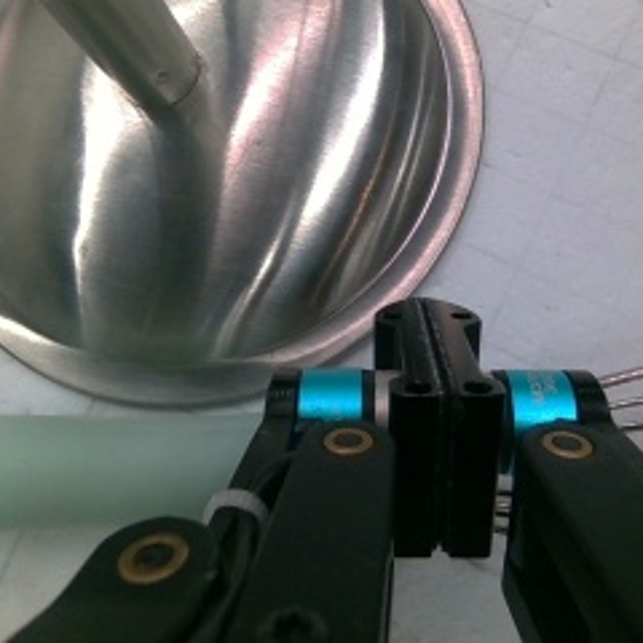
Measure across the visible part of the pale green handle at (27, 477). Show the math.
Real span ≈ 2.5 cm
Endpoints: (27, 415), (28, 525)
Span in the image = sqrt((28 - 27)^2 + (525 - 415)^2) = 110 px
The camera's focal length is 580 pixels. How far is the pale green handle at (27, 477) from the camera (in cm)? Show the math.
Depth = focal length * real span / span in the image = 580 * 2.5 / 110 = 13.2 cm
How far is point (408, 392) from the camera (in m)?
0.080
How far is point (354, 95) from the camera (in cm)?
14.0
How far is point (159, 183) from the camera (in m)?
0.140
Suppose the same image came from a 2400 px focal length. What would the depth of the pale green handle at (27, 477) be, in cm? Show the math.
Depth = focal length * real span / span in the image = 2400 * 2.5 / 110 = 54.5 cm
